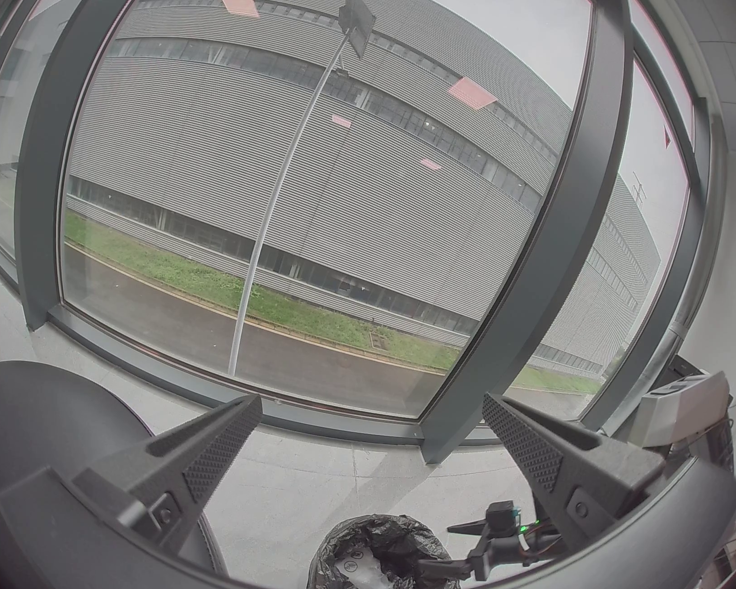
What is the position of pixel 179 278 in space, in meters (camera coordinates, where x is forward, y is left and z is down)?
(0.510, 0.491, -0.035)

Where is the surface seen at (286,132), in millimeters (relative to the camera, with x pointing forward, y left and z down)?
(422, 177, -346)

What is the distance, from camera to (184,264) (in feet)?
1.641

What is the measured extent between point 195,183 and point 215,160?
7.3 cm

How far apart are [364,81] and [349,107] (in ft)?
0.238

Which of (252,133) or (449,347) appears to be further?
(449,347)

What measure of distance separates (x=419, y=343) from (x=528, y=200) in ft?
1.716

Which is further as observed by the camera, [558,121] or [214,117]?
[558,121]

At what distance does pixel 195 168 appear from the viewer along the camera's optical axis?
42.0 cm

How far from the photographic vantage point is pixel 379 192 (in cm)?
50.7

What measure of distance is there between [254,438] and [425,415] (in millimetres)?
569

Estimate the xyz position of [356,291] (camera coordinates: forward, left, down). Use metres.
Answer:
(0.596, 0.030, -0.008)

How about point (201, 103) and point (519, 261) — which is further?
point (519, 261)

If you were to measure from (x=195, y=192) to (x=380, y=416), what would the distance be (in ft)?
2.798

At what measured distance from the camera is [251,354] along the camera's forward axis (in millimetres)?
622

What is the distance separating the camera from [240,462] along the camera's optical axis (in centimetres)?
47.2

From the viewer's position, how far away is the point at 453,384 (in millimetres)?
726

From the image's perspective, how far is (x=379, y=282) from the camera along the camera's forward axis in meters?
0.594

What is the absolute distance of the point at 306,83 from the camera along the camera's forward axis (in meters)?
0.385

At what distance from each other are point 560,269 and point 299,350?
0.721m

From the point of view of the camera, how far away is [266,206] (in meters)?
0.484
